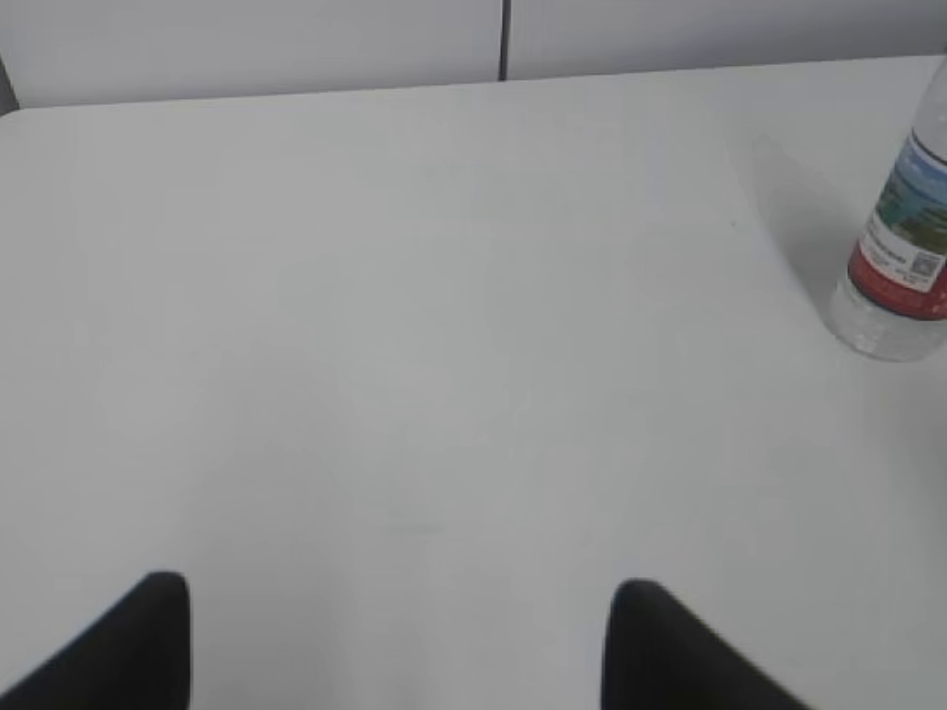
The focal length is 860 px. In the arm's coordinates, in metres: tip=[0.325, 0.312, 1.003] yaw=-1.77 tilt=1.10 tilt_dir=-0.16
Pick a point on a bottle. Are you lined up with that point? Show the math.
Bottle: pixel (890, 295)
Where the gripper would land if lowered vertically: below the image
Offset right in the image ≈ 0.227 m
Offset up in the image ≈ 0.266 m
Image right, in the arm's axes = (cos(yaw), sin(yaw)) = (cos(-1.77), sin(-1.77)) = (-0.198, -0.980)
Image up, in the arm's axes = (-sin(yaw), cos(yaw)) = (0.980, -0.198)
Move = offset right × image right + offset up × image up = 0.227 × (-0.198, -0.980) + 0.266 × (0.980, -0.198) = (0.216, -0.275) m
Target = tip + move = (0.325, 0.312) + (0.216, -0.275) = (0.541, 0.037) m
Length of the move = √(0.216² + (-0.275)²) = 0.350 m
Lined up (within 0.02 m)? 0.350 ≥ 0.02, so no
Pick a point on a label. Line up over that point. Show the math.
Label: pixel (899, 260)
Where the gripper would land if lowered vertically: below the image
Offset right in the image ≈ 0.225 m
Offset up in the image ≈ 0.269 m
Image right, in the arm's axes = (cos(yaw), sin(yaw)) = (cos(-1.77), sin(-1.77)) = (-0.198, -0.980)
Image up, in the arm's axes = (-sin(yaw), cos(yaw)) = (0.980, -0.198)
Move = offset right × image right + offset up × image up = 0.225 × (-0.198, -0.980) + 0.269 × (0.980, -0.198) = (0.219, -0.274) m
Target = tip + move = (0.325, 0.312) + (0.219, -0.274) = (0.544, 0.038) m
Length of the move = √(0.219² + (-0.274)²) = 0.351 m
Lined up already (within 0.02 m)? 0.351 ≥ 0.02, so no
